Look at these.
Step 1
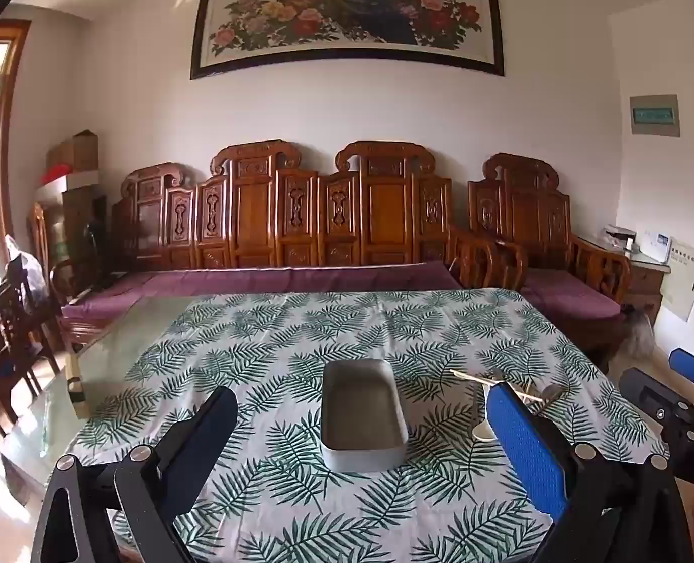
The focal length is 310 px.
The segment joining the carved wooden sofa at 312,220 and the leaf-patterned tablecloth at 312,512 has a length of 1.41 metres.
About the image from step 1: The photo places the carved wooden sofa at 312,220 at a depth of 1.58 metres.
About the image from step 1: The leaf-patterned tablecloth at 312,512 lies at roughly 0.31 metres from the camera.
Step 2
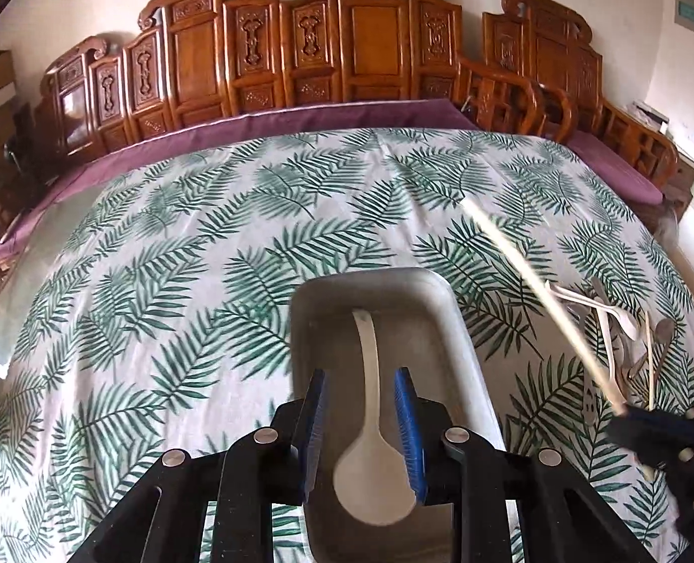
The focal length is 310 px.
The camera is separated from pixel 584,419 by 0.19 metres.
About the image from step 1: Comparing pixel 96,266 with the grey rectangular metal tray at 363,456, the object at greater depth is pixel 96,266.
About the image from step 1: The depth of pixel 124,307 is 1.14 metres.
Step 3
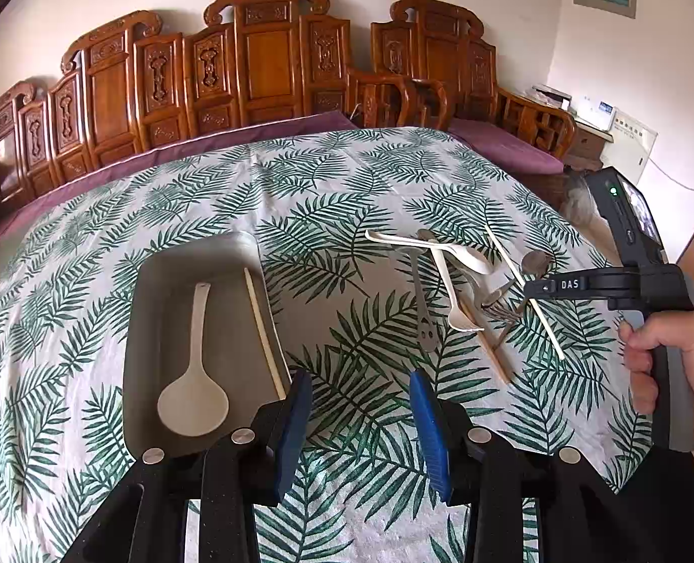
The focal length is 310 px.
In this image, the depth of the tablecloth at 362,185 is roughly 0.47 metres.
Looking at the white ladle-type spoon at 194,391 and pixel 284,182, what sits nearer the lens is the white ladle-type spoon at 194,391.
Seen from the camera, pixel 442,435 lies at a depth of 0.08 metres.
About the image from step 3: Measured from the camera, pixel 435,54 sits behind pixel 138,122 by 0.21 metres.
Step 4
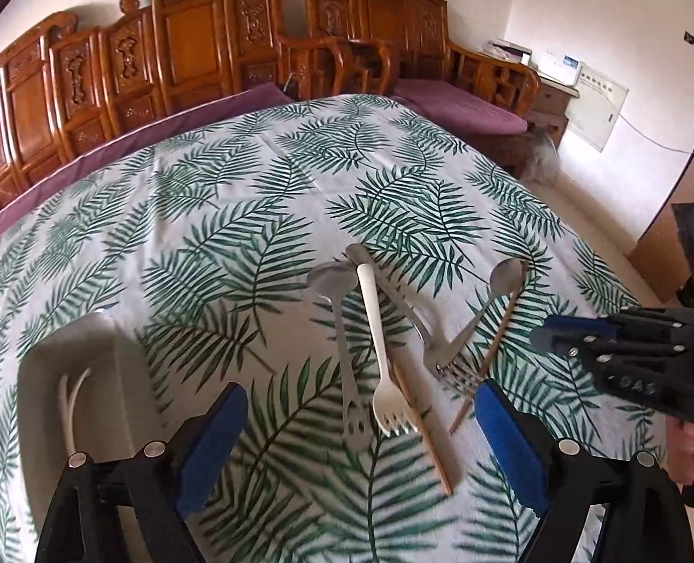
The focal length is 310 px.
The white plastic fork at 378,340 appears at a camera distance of 0.22 metres.
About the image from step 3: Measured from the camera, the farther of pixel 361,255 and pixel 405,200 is pixel 405,200.
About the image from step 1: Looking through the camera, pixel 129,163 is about 1.54 metres away.
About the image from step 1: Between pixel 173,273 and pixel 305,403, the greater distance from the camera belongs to pixel 173,273.
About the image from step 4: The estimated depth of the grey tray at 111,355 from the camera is 0.20 metres.
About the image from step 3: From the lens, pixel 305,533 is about 0.15 metres away.
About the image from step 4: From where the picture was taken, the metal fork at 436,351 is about 0.23 metres away.
